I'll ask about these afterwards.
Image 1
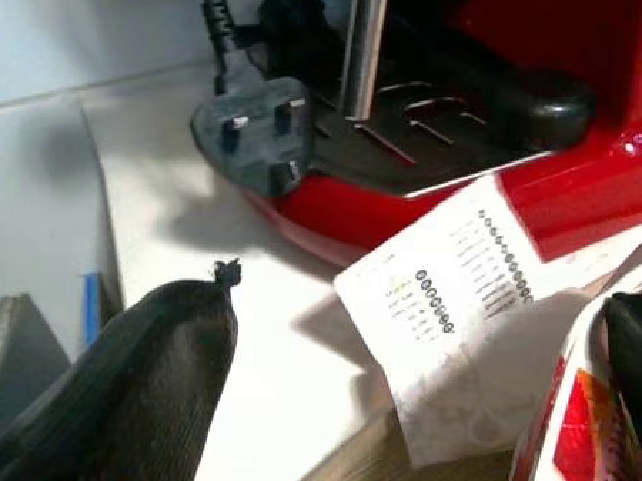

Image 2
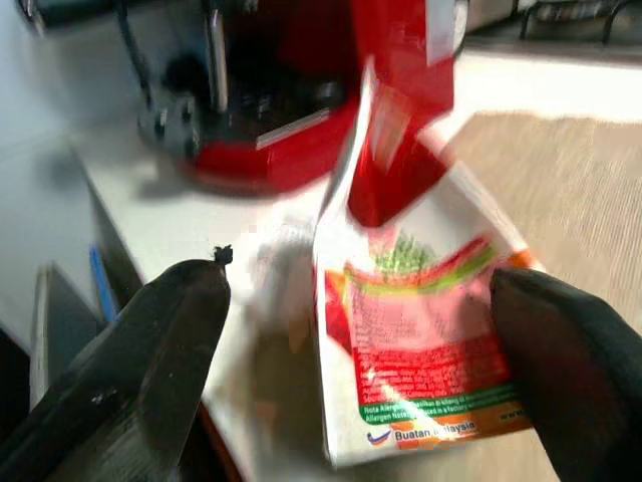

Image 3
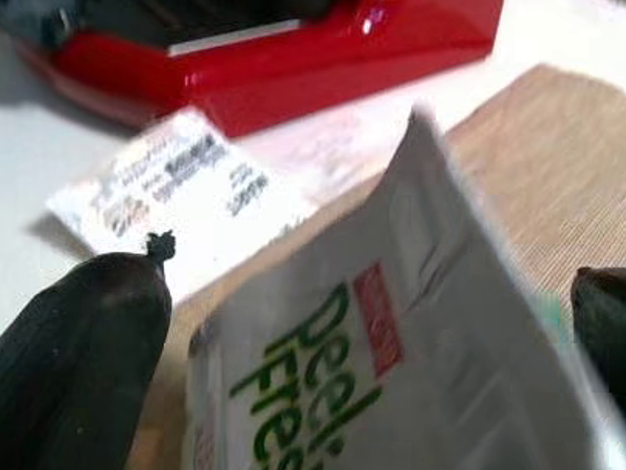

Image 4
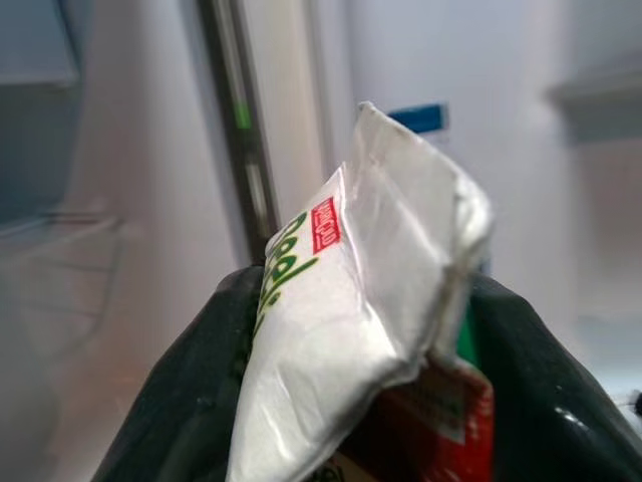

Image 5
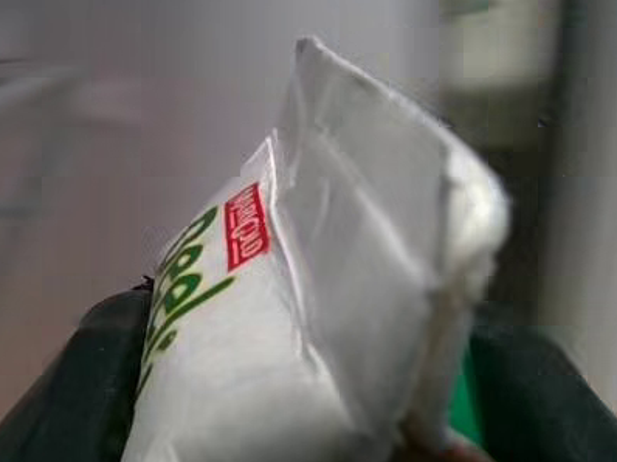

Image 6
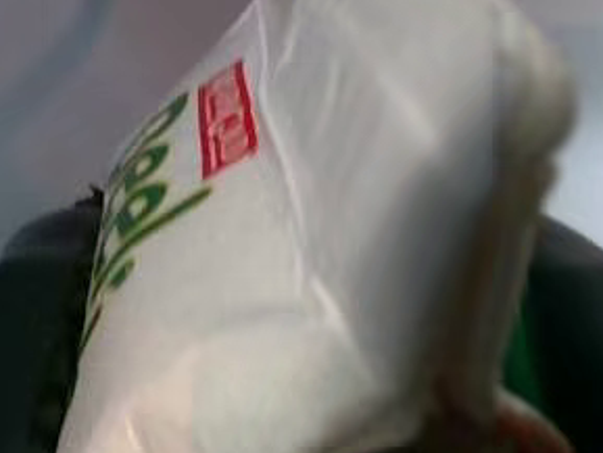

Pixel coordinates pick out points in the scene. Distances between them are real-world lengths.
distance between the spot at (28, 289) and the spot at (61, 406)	1.1 cm
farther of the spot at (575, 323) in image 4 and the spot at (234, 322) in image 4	the spot at (575, 323) in image 4
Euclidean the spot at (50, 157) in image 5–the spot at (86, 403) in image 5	18.7 cm
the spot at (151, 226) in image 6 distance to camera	7.4 cm
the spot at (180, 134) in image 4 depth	28.1 cm
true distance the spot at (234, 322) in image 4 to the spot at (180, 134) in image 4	24.6 cm
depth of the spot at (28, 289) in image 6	7.2 cm
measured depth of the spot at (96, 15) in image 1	33.5 cm
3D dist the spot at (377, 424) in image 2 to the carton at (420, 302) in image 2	3.8 cm
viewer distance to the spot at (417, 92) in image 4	24.2 cm
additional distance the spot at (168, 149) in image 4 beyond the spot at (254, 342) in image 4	22.4 cm
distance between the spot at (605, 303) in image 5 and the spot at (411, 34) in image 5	9.1 cm
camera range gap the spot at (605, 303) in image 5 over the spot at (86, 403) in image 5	11.9 cm
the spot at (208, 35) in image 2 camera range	24.8 cm
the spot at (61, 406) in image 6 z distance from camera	6.6 cm
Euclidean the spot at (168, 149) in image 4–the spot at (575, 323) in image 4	31.8 cm
